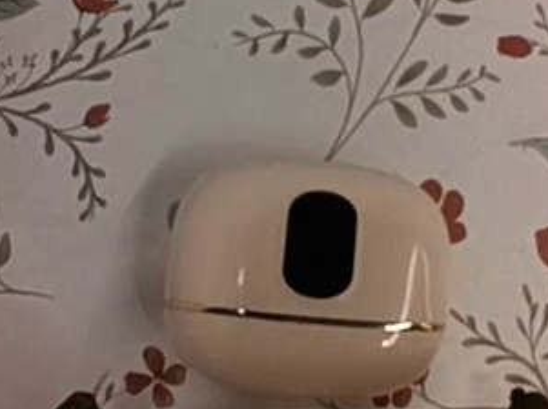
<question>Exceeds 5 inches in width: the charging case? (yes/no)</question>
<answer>No</answer>
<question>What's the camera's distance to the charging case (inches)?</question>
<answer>4.1 inches</answer>
